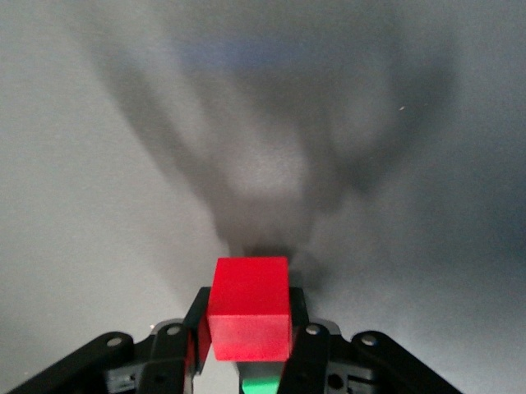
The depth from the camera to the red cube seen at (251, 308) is 12.8 centimeters.
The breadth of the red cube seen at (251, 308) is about 3.4 centimeters.
